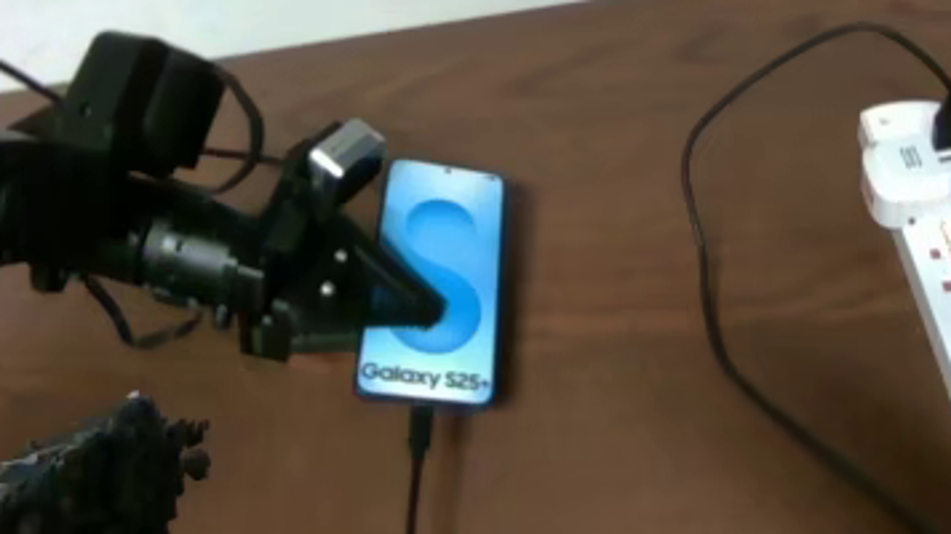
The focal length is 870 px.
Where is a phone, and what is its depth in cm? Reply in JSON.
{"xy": [431, 367], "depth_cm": 47.9}
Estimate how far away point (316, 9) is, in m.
0.74
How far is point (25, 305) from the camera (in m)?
0.64
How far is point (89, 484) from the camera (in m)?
0.08
